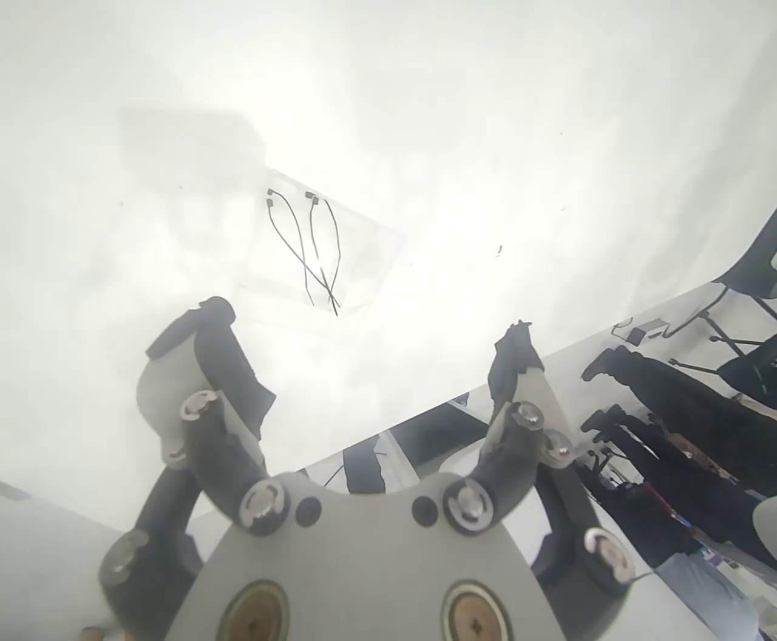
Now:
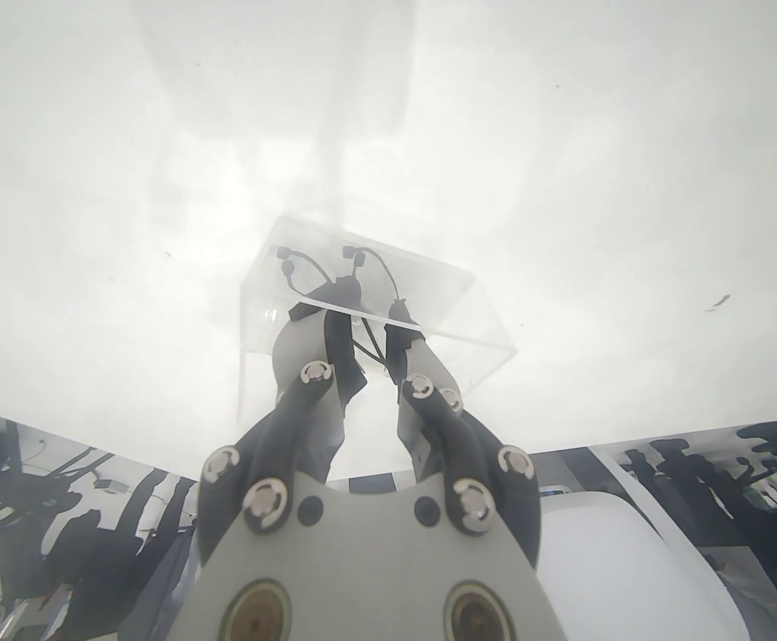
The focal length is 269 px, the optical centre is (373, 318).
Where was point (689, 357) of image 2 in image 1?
[500, 292]
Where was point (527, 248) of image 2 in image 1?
[405, 207]
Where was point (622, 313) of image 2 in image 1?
[459, 256]
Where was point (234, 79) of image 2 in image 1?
[257, 88]
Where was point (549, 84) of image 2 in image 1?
[400, 122]
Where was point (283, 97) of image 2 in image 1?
[280, 102]
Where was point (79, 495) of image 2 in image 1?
out of view
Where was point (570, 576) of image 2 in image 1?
hidden
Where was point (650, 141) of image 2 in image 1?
[444, 155]
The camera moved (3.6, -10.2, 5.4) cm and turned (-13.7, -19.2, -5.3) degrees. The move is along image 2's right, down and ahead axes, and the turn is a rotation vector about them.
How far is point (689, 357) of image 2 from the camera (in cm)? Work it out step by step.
Match in image 1: (500, 292)
Lens distortion: small
With the camera's turn undone = (500, 292) rotated by (13.7, 19.2, 5.3) degrees = (657, 228)
Shift in y = 228 − 357 = -129 px
Pixels from centre = 228 − 318 = -90 px
Depth = (focal length × move down − pixels from centre × move ahead) / shift = (269 × (-10.2) − (-90) × 5.4) / (-129) = (-2743.8 − (-486)) / (-129) = -2257.8 / (-129) = 17.5 cm
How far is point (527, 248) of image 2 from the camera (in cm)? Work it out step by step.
Match in image 1: (405, 207)
Lens distortion: small
With the camera's turn undone = (405, 207) rotated by (13.7, 19.2, 5.3) degrees = (535, 110)
Shift in y = 110 − 248 = -138 px
Pixels from centre = 110 − 318 = -208 px
Depth = (focal length × move down − pixels from centre × move ahead) / shift = (269 × (-10.2) − (-208) × 5.4) / (-138) = (-2743.8 − (-1123.2)) / (-138) = -1620.6 / (-138) = 11.7 cm
